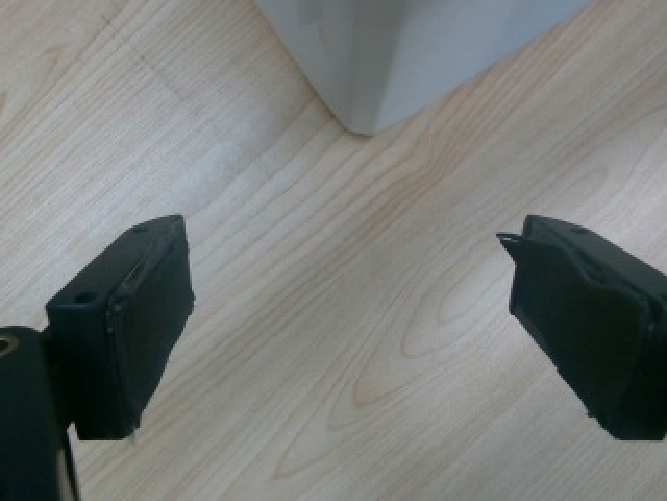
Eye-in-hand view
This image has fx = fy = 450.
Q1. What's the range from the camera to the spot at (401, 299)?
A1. 20.5 cm

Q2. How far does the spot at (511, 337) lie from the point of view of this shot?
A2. 20.3 cm

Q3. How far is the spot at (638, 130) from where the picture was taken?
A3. 21.6 cm

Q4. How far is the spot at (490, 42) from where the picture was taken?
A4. 18.6 cm

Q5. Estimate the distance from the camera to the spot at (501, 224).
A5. 21.0 cm

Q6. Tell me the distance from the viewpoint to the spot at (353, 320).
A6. 20.4 cm

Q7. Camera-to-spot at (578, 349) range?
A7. 8.6 cm

